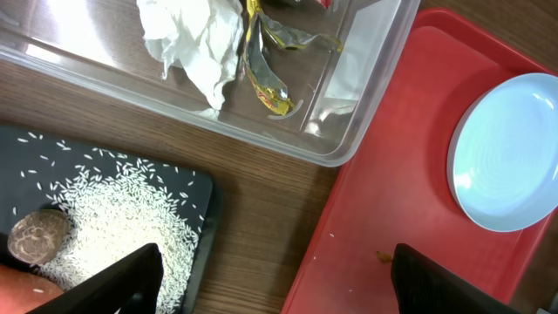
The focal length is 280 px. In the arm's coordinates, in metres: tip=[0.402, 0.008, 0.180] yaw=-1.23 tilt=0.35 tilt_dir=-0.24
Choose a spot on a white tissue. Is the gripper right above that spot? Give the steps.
White tissue: at (193, 27)
Going straight down, the gripper lands at: (240, 160)
Offset right in the image: about -0.038 m
Offset up in the image: about 0.113 m
Image right, in the arm's axes = (cos(yaw), sin(yaw)) = (cos(-1.23), sin(-1.23)) = (0.334, -0.942)
Image up, in the arm's axes = (-sin(yaw), cos(yaw)) = (0.942, 0.334)
Move = offset right * image right + offset up * image up = -0.038 * (0.334, -0.942) + 0.113 * (0.942, 0.334) = (0.094, 0.074) m
Target = tip + move = (0.402, 0.008) + (0.094, 0.074) = (0.496, 0.082) m
Length of the move = sqrt(0.094^2 + 0.074^2) = 0.120 m
Lined up (within 0.02 m)? 0.120 >= 0.02, so no
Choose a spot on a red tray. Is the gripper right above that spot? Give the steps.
Red tray: at (392, 206)
Going straight down, the gripper lands at: (240, 160)
Offset right in the image: about 0.173 m
Offset up in the image: about -0.057 m
Image right, in the arm's axes = (cos(yaw), sin(yaw)) = (cos(-1.23), sin(-1.23)) = (0.334, -0.942)
Image up, in the arm's axes = (-sin(yaw), cos(yaw)) = (0.942, 0.334)
Move = offset right * image right + offset up * image up = 0.173 * (0.334, -0.942) + (-0.057) * (0.942, 0.334) = (0.004, -0.182) m
Target = tip + move = (0.402, 0.008) + (0.004, -0.182) = (0.406, -0.174) m
Length of the move = sqrt(0.004^2 + (-0.182)^2) = 0.182 m
Lined up (within 0.02 m)? 0.182 >= 0.02, so no
